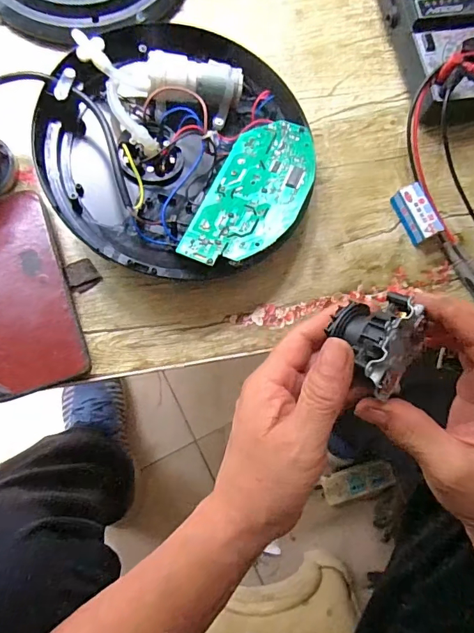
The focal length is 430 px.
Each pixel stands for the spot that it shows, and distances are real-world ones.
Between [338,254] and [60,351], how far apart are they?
0.248 m

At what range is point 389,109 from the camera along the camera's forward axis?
16.34 inches

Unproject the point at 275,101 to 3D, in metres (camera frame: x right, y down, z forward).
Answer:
(0.034, -0.190, 0.380)

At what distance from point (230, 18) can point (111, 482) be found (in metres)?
0.512

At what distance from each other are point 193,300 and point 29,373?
0.142m

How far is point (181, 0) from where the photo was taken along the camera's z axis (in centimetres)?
41.7

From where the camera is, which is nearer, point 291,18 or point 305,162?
point 305,162

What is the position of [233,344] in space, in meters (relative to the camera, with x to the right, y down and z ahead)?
(-0.003, 0.024, 0.366)

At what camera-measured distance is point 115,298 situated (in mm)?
369

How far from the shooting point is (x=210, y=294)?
37.2 centimetres

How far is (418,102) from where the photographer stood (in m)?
0.376

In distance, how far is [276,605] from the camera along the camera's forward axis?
2.079ft

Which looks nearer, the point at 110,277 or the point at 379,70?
the point at 110,277

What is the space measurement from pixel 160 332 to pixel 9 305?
119 millimetres

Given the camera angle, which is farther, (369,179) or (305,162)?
(369,179)

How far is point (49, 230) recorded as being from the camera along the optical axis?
0.363 meters

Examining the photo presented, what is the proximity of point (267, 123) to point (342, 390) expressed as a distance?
24.7 centimetres

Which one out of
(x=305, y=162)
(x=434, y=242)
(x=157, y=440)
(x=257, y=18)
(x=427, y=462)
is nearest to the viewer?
(x=427, y=462)

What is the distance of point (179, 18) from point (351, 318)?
34.7 cm

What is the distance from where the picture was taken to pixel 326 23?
429 mm

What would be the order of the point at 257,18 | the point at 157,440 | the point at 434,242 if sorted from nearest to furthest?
1. the point at 434,242
2. the point at 257,18
3. the point at 157,440

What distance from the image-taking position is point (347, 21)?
0.430 m

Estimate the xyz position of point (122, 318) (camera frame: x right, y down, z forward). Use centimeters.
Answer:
(-9.7, 0.1, 36.6)
